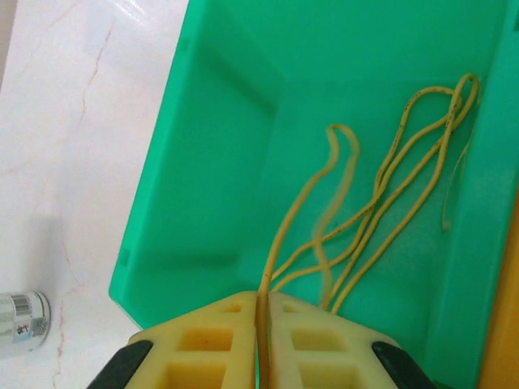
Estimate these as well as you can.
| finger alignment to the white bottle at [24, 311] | Left 19.0 cm and down 12.6 cm |
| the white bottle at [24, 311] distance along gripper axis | 11.3 cm |
